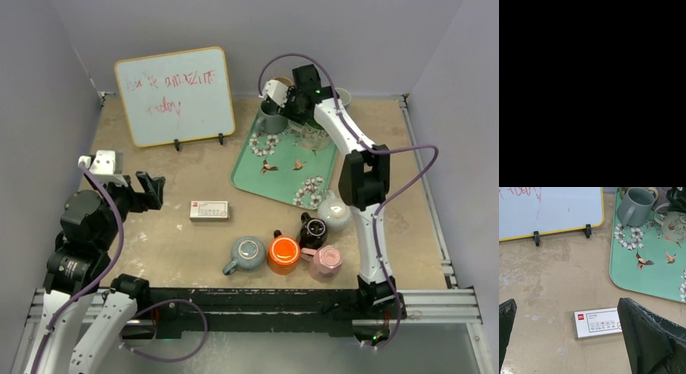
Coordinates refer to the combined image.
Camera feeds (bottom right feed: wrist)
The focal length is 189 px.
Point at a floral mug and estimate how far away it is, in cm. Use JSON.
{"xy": [685, 225], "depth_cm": 57.6}
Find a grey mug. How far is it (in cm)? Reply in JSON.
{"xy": [635, 205], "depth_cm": 55.8}
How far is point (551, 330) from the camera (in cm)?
41.5
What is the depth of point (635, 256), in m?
0.563
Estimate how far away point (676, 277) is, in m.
0.554
